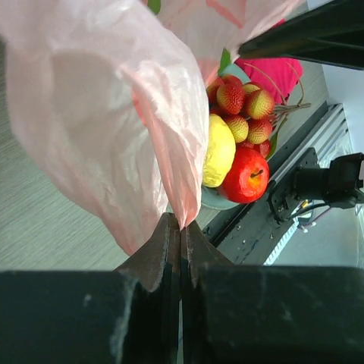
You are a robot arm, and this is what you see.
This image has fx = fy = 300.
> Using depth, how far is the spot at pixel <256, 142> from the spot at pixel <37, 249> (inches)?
That's roughly 11.8 in.
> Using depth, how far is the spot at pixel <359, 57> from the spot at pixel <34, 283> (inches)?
That's roughly 7.6 in.
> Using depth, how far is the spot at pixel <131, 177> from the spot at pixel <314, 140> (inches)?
That's roughly 23.9 in.
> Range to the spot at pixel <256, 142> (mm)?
Around 413 mm.
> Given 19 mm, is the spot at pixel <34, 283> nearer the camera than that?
no
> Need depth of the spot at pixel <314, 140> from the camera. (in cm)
It's about 66.3 cm away.
